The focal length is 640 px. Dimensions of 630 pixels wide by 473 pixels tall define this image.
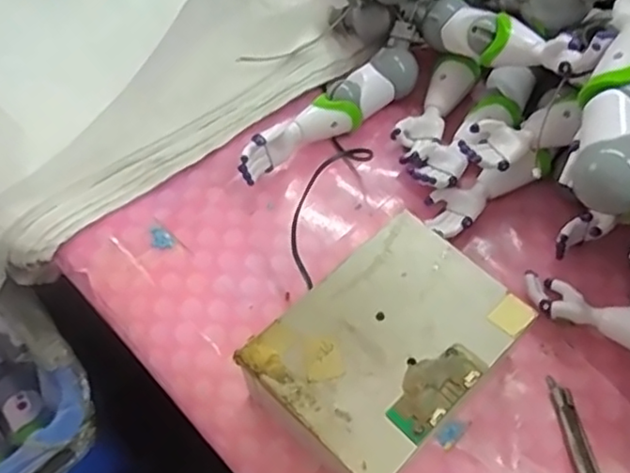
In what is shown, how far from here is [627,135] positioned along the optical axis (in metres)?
0.30

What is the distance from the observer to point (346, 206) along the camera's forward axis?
16.73 inches

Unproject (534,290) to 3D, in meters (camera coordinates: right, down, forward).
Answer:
(0.128, 0.031, 0.366)

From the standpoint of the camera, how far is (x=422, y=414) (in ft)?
0.95

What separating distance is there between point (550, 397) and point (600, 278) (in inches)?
3.46

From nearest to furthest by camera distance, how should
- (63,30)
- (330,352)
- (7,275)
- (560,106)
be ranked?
(330,352), (560,106), (7,275), (63,30)

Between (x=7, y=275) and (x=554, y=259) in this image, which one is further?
(x=7, y=275)

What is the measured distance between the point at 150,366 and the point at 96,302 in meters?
0.06

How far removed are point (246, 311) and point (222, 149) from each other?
0.12 meters

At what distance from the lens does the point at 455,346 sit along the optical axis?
0.31m

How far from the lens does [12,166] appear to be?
0.46 metres

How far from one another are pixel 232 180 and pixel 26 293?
0.557ft

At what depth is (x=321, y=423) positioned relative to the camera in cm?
29.3

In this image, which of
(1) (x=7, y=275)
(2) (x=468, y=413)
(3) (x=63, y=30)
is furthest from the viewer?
(3) (x=63, y=30)

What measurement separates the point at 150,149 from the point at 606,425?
0.33m

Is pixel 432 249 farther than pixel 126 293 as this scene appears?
No

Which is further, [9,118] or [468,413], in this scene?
[9,118]

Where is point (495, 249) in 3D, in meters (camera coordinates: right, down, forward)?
(0.115, 0.008, 0.403)

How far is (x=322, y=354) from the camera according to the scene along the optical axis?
0.31 metres

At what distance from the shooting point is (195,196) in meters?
0.43

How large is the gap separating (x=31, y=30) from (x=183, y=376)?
0.32 metres

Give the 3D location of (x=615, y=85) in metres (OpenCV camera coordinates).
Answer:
(0.153, -0.077, 0.318)

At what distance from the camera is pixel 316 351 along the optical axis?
31.1 centimetres
